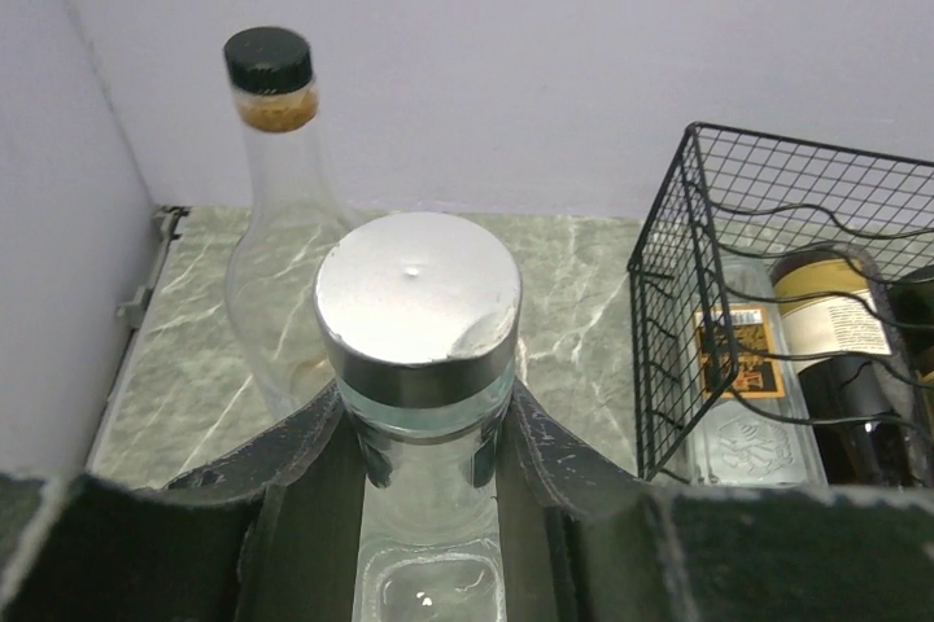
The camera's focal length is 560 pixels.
Left/right direction to push the silver cap near (418, 288) to the labelled bottle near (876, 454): right.
The vertical direction in the picture that takes the labelled bottle to the silver cap near (418, 288) is up.
Pushing the labelled bottle to the silver cap near (418, 288) moves it, in depth from the camera, closer
